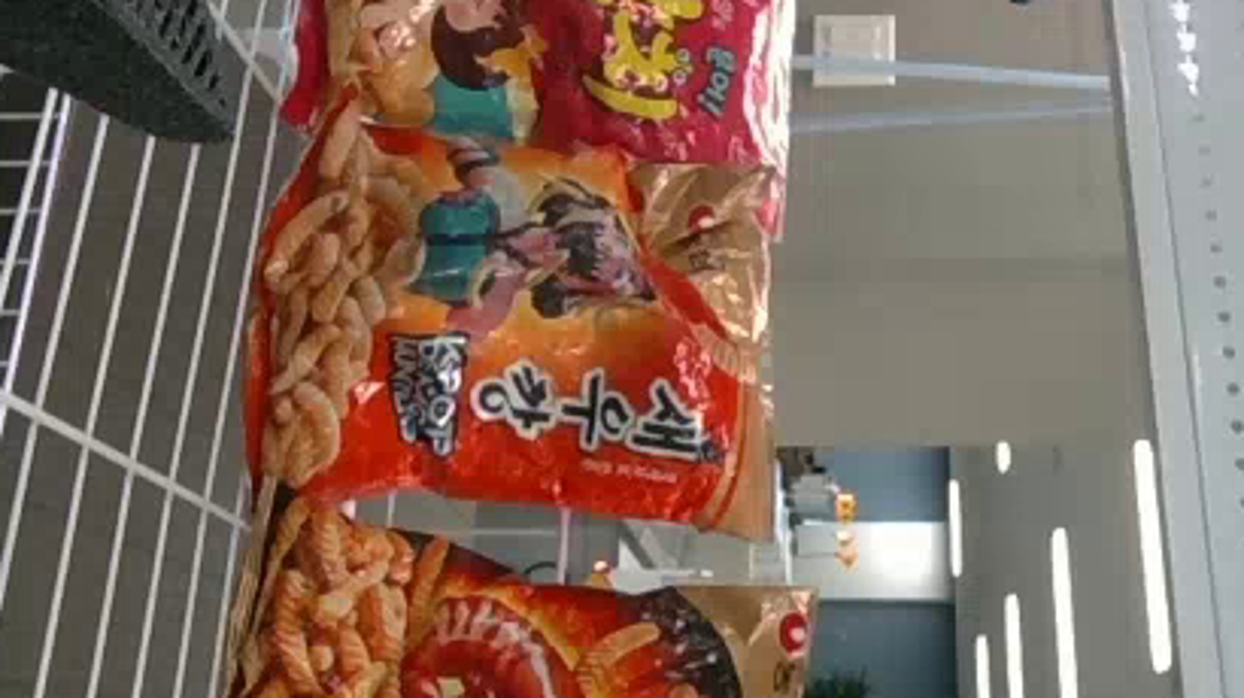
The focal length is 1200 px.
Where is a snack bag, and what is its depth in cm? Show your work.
Position in the image: (477, 329)
Endpoints: (257, 293), (759, 337)
Apparent span = sqrt((759 - 257)^2 + (337 - 293)^2) = 504 px
True span ≈ 19.1 cm
Depth = focal length * true span / apparent span = 1200 * 19.1 / 504 = 45.5 cm
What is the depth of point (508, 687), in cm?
40.5
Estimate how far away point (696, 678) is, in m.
0.412
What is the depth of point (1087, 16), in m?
1.713
